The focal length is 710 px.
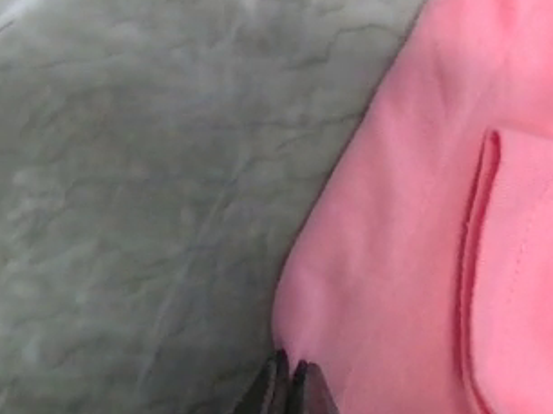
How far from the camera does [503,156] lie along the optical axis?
0.159 metres

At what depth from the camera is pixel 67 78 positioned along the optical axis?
132 millimetres

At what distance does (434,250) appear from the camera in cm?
15.8

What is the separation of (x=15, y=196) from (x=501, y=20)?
108 millimetres

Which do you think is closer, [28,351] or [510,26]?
[28,351]

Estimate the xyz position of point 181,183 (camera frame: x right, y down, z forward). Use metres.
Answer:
(-0.018, -0.004, 0.141)

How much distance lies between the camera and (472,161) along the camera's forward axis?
0.522ft

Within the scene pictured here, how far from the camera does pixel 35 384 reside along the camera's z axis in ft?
0.439

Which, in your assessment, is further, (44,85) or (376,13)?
(376,13)

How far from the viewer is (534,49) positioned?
163 mm

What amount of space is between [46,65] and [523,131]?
10.2 centimetres

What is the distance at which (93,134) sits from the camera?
13.4 centimetres

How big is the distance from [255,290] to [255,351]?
13mm

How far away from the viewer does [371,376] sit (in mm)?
156

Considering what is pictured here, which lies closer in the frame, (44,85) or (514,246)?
(44,85)

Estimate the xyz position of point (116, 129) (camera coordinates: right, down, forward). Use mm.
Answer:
(-29, -14, 136)

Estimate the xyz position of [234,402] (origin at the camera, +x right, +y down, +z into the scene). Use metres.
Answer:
(-0.009, 0.042, 0.148)

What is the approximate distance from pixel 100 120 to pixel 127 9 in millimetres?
20

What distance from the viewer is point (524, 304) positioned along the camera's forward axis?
0.165m

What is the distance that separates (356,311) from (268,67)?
54 mm

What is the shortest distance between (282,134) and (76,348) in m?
0.059
